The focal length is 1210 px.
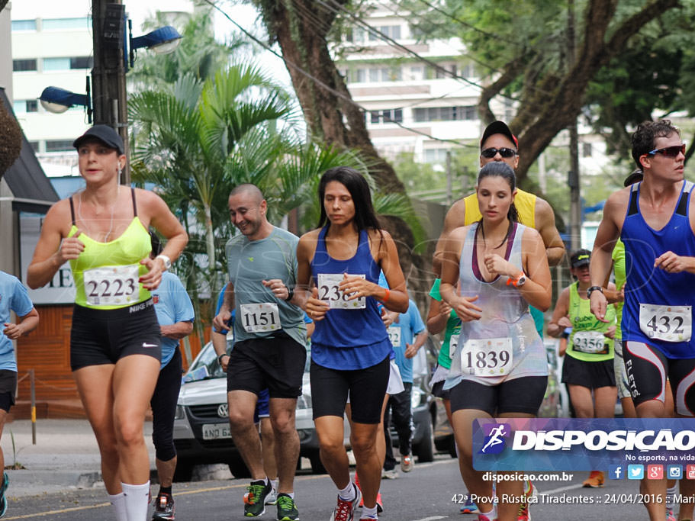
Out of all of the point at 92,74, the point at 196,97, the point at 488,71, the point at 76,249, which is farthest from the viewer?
the point at 488,71

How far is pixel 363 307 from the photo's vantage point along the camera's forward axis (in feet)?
21.6

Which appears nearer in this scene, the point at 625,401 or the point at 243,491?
the point at 625,401

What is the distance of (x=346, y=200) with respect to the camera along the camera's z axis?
664cm

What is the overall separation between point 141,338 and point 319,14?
1536cm

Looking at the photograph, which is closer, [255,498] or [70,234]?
[70,234]

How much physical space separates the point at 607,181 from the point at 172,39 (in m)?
55.5

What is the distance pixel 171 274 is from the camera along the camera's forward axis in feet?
28.2

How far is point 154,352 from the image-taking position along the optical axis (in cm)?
599

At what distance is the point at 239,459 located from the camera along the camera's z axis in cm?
1282

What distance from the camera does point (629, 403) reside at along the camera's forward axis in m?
7.21

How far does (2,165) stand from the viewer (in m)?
11.6

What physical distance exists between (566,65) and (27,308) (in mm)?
17407

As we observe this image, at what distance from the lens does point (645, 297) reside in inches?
243

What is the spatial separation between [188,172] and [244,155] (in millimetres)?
886

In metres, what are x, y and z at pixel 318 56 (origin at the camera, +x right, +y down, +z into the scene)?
(-0.50, -3.49, 20.66)

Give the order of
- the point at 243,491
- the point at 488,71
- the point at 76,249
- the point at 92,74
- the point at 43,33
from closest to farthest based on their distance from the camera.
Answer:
the point at 76,249 → the point at 243,491 → the point at 92,74 → the point at 488,71 → the point at 43,33

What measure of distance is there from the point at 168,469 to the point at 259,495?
63 cm

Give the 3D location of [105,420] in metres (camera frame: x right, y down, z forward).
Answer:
(-1.18, 0.78, 5.87)

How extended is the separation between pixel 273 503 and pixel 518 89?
2192cm

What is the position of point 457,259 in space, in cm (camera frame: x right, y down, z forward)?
(55, 0, 607)

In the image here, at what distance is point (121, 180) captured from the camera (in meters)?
13.3

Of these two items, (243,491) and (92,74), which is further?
(92,74)
